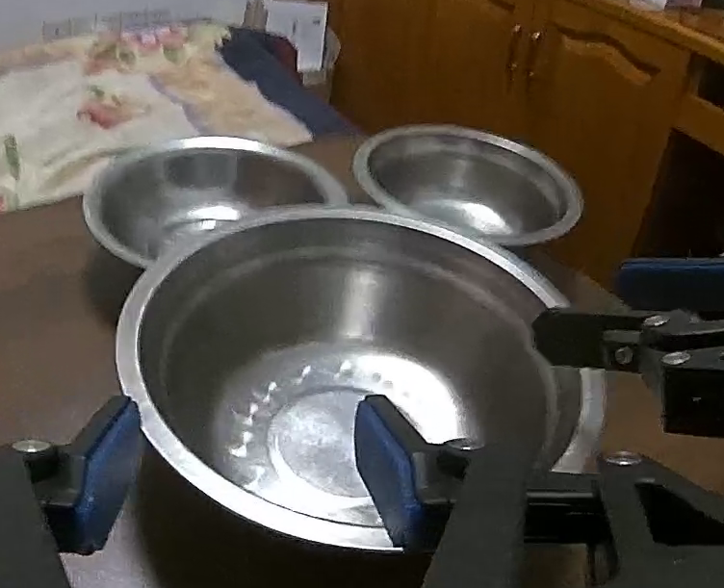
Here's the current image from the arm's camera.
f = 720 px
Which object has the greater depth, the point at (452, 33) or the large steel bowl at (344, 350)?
The point at (452, 33)
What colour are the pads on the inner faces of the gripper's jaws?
Blue
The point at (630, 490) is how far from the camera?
9.0 centimetres
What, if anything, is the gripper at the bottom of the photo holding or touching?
Its open jaws are positioned on either side of the rim of the nearest metal bowl, but it does not appear to be gripping it firmly.
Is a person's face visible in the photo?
No, it is not.
